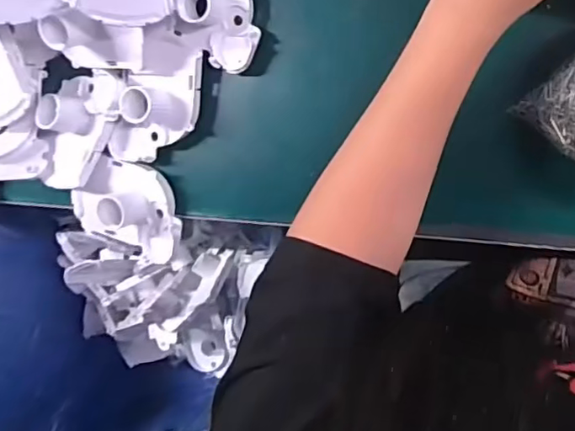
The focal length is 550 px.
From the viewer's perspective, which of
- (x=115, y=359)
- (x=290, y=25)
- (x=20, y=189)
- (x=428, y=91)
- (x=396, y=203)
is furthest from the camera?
(x=115, y=359)

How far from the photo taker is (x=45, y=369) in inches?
33.05

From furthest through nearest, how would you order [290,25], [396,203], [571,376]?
[290,25], [396,203], [571,376]

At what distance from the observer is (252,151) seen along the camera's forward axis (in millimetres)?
441

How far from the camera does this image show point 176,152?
0.469 m

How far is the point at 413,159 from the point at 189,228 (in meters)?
0.436

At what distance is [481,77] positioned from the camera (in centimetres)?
35.5

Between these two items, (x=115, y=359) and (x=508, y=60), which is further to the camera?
(x=115, y=359)

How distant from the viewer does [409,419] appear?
0.820 ft

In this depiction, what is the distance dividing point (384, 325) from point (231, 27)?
0.831 ft

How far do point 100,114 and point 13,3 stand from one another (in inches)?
3.68

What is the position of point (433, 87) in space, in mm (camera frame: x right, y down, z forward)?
(86, -76, 312)

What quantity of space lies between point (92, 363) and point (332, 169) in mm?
636

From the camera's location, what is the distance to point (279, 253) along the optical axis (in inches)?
14.68

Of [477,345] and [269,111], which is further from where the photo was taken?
[269,111]

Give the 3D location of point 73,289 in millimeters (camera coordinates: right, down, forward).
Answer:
(-278, 91, 854)

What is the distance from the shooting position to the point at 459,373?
10.72 inches

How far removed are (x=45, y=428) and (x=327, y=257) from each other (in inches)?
23.45

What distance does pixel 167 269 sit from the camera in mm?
807

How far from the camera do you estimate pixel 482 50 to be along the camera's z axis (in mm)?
302

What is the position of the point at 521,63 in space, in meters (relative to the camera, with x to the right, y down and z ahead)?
(0.161, -0.104, 0.351)

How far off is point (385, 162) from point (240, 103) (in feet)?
0.499

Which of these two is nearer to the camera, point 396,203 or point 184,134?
point 396,203
